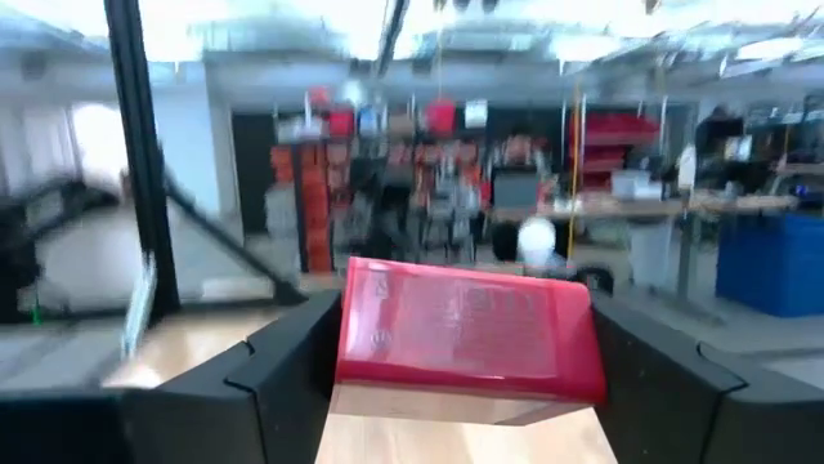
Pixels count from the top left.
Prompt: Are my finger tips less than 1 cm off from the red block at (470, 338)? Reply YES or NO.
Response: NO

